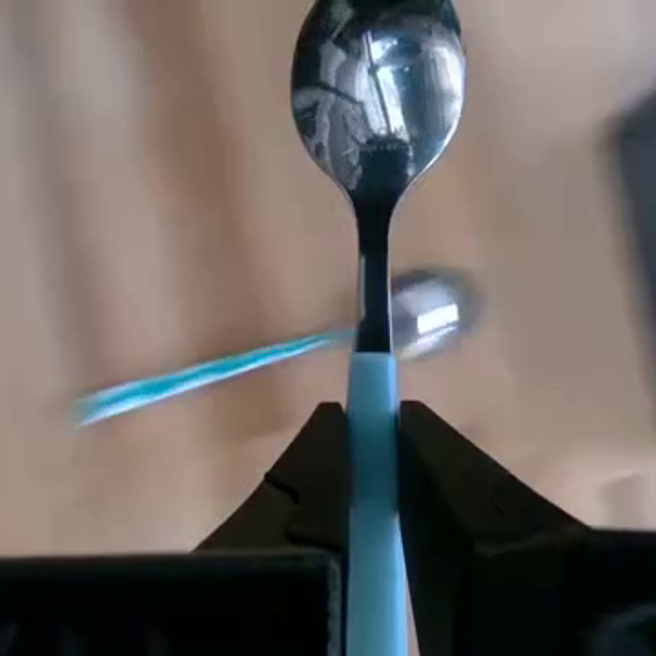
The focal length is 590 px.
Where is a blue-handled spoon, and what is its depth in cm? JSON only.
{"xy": [379, 62], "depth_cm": 10.3}
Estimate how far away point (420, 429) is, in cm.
9.1
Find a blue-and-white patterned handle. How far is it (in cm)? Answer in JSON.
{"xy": [132, 394], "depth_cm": 23.9}
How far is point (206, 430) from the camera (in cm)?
25.3
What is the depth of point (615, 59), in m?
0.306
